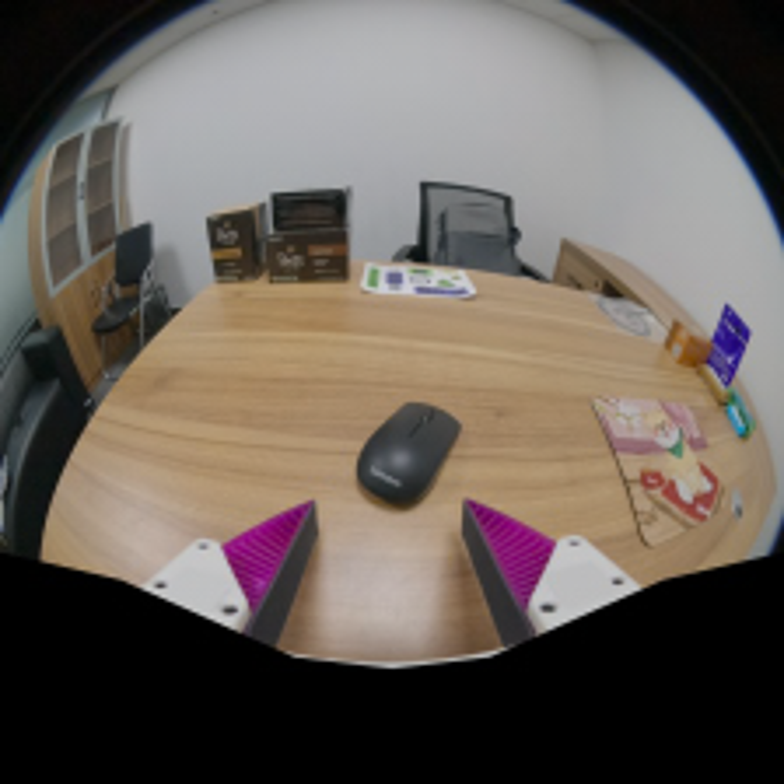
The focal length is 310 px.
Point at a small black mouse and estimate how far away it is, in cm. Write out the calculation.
Location: (407, 453)
Endpoints: (371, 434), (440, 468)
Apparent size = sqrt((440 - 371)**2 + (468 - 434)**2) = 77 px
Actual size ~ 6.0 cm
Depth = focal length * actual size / apparent size = 310 * 6.0 / 77 = 24.2 cm
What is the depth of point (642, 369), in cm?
39.2
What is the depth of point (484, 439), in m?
0.28
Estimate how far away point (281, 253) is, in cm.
46.8
